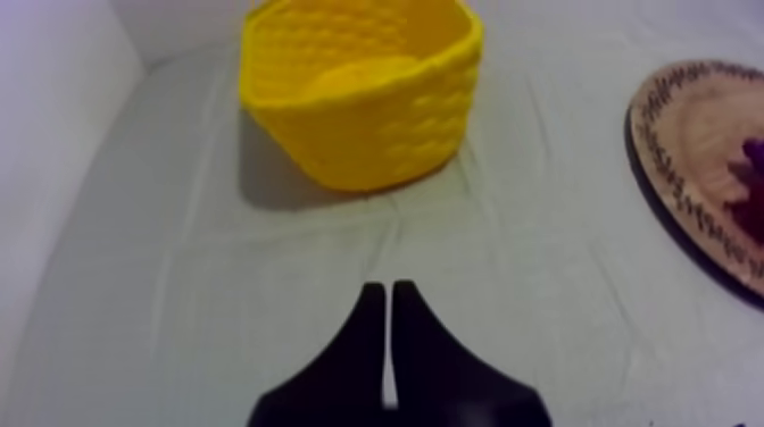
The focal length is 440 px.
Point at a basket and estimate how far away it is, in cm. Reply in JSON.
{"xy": [385, 105], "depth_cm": 28.5}
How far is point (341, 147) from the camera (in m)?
0.31
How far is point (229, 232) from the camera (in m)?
0.38
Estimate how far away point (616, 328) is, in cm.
25.1
